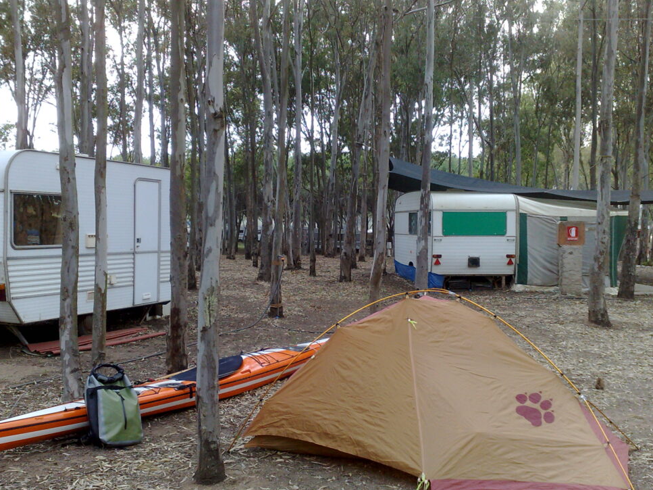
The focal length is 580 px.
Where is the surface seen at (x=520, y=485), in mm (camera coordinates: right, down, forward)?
(1290, 1601, 3864)

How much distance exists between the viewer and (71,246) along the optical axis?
5.19 metres

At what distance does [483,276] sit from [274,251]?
6344mm

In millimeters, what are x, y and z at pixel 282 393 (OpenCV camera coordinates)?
(-350, 1178, 4631)

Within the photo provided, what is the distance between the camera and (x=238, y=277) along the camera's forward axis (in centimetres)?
1699

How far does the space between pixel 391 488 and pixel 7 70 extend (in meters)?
22.2

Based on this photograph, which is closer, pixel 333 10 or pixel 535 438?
pixel 535 438

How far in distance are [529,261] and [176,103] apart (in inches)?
436

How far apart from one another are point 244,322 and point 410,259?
21.8ft

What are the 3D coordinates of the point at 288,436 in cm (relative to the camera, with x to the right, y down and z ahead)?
(-29, 145, 442)

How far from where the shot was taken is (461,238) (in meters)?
14.3

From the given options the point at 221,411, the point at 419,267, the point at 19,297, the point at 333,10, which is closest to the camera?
the point at 221,411

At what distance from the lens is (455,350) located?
4633mm

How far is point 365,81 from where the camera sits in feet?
59.8

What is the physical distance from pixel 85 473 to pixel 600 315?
29.3 ft

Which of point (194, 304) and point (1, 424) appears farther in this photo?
point (194, 304)

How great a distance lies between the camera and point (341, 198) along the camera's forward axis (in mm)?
33337

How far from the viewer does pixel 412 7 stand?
721 inches

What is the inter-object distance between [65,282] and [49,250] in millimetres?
2698

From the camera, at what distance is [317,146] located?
31913 millimetres

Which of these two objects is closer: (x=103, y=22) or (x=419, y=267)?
(x=103, y=22)

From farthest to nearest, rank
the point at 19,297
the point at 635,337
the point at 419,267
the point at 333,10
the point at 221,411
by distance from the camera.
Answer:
the point at 333,10 > the point at 419,267 > the point at 635,337 > the point at 19,297 > the point at 221,411

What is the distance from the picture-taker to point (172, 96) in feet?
20.1
